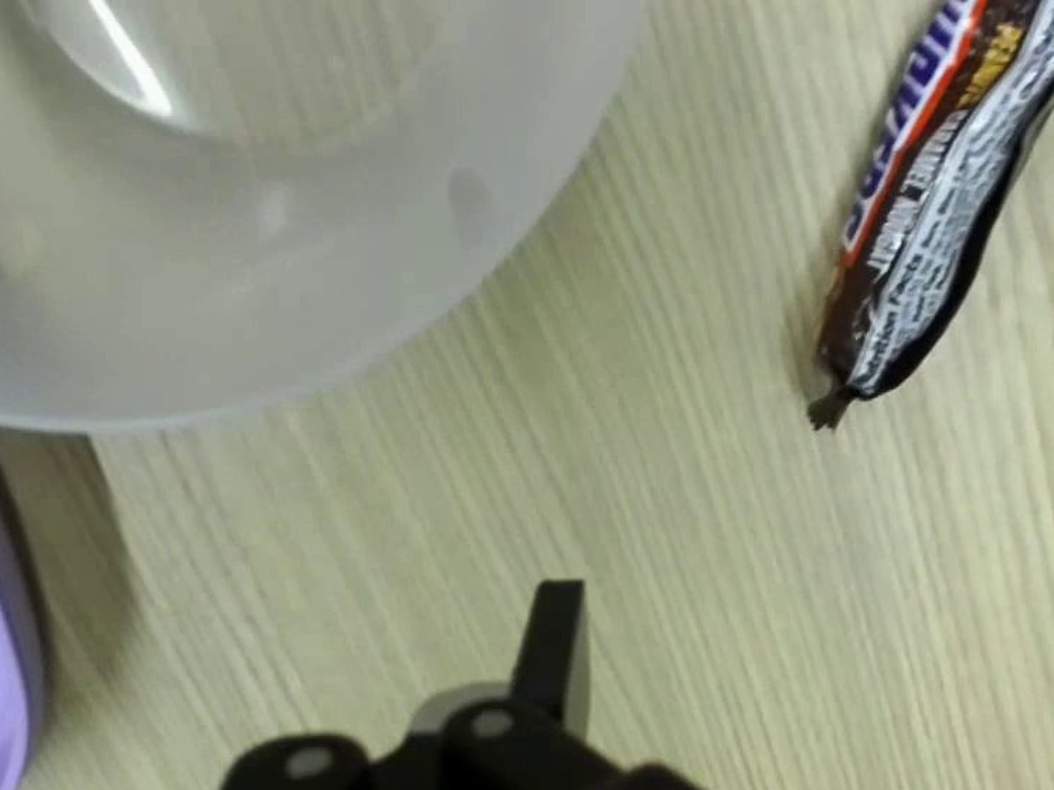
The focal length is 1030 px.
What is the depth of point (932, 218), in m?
0.230
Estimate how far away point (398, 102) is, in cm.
24.5
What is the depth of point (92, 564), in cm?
28.1
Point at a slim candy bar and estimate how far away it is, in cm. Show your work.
Position in the image: (935, 186)
Endpoints: (871, 156), (997, 217)
Span in pixels = sqrt((997 - 871)^2 + (217 - 156)^2) = 140 px
Real span ≈ 3.2 cm
Depth = focal length * real span / span in pixels = 1030 * 3.2 / 140 = 23.5 cm
